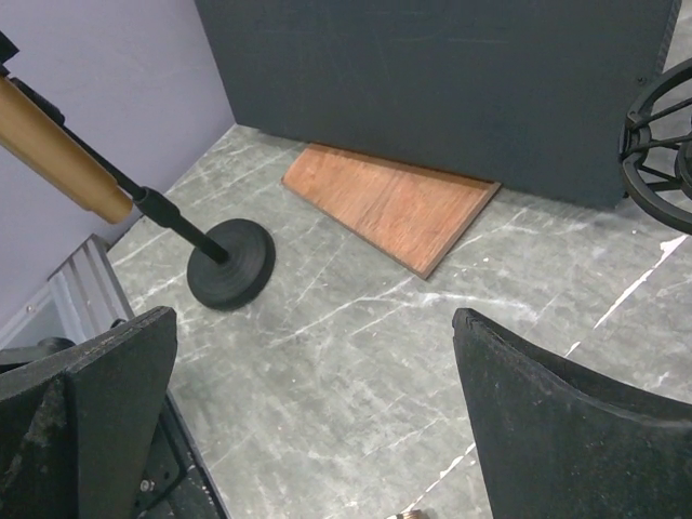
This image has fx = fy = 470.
The point at <287, 193> sits 55.2 centimetres from the camera.
As far as I can tell, the point at <168, 36> is 57.0 centimetres from the camera.
The real-world distance between the point at <493, 210> and the point at <287, 193> is approximately 23.8 centimetres.
Of the point at <493, 210> and the point at <3, 202>, the one farther from the camera is the point at <3, 202>.
